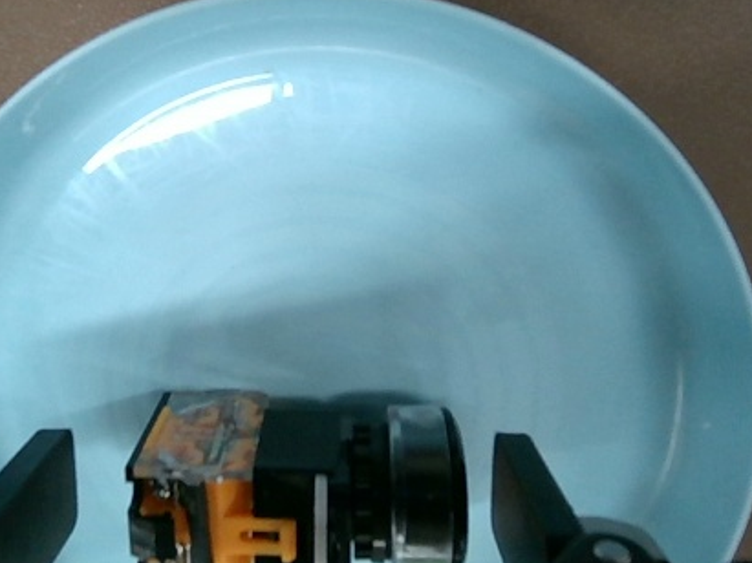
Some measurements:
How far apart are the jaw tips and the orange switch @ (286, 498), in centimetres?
approximately 3.0 centimetres
